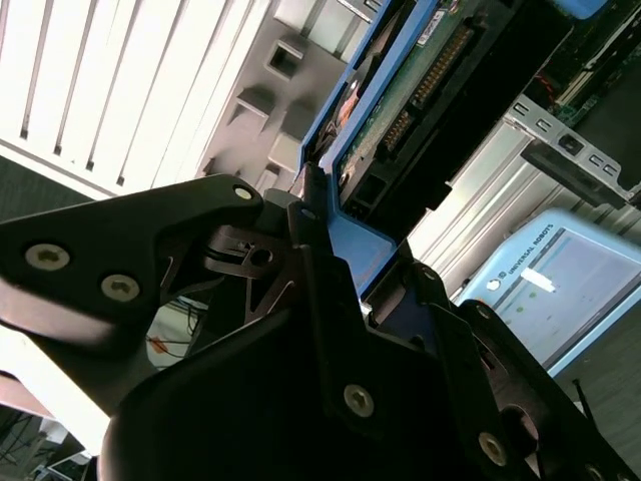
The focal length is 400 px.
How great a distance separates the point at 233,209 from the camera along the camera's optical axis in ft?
0.333

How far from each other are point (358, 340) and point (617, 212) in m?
0.571

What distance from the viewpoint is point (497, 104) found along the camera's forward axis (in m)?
0.115

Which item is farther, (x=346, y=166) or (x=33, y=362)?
(x=346, y=166)

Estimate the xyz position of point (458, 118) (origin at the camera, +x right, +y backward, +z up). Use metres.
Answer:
(0.042, -0.118, 0.036)

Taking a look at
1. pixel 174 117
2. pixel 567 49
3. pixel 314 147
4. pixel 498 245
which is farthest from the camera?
pixel 498 245

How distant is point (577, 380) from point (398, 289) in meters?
2.200

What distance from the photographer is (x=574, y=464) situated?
8.2 cm

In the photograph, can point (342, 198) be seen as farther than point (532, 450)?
Yes

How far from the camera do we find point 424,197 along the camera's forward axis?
0.429ft

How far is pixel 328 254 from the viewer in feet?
0.321

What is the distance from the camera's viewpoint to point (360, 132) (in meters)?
0.151

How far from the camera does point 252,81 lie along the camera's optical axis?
0.431 metres

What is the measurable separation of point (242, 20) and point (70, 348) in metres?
0.418

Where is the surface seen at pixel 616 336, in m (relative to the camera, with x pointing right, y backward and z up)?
(1.309, -1.727, -0.432)

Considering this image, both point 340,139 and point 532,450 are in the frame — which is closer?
point 532,450

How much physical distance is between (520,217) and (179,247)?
0.510 metres

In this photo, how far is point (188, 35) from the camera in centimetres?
41.3

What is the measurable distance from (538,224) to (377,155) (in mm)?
424

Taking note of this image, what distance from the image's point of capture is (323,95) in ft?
1.426

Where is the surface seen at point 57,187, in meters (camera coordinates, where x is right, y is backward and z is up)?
(-0.922, -1.384, 0.177)

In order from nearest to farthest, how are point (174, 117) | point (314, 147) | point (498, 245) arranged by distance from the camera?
point (314, 147) < point (174, 117) < point (498, 245)

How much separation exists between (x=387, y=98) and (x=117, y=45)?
40.0cm
